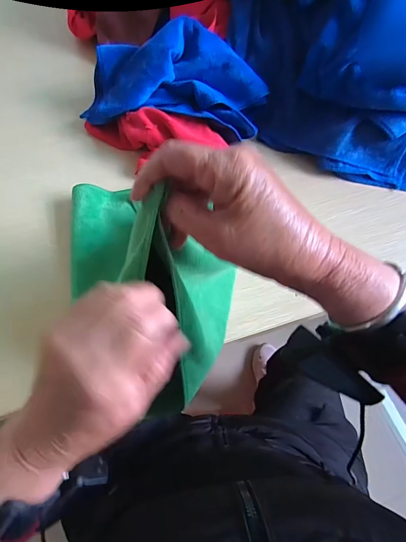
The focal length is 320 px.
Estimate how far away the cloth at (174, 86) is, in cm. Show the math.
Opposite edges: (95, 67), (267, 87)
True size ≈ 26.9 cm
Size in the image = √((267 − 95)² + (87 − 67)²) = 173 px
Depth = focal length × true size / size in the image = 320 × 26.9 / 173 = 49.8 cm
